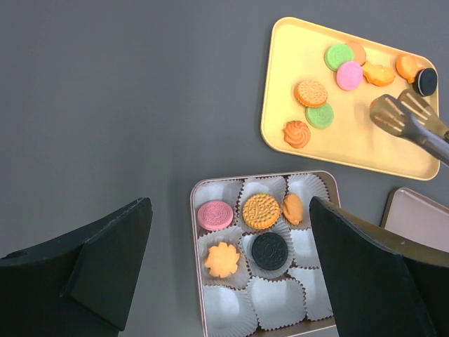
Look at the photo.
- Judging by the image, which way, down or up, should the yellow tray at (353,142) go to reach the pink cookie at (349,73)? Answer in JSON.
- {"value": "up"}
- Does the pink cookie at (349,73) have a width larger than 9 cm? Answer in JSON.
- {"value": false}
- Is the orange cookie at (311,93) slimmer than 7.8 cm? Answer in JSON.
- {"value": true}
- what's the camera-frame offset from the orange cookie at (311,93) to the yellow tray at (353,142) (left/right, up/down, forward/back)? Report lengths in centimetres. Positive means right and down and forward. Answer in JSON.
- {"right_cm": 7.1, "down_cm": 7.1, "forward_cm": 1.7}
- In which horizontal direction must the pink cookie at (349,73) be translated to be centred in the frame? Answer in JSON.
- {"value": "left"}
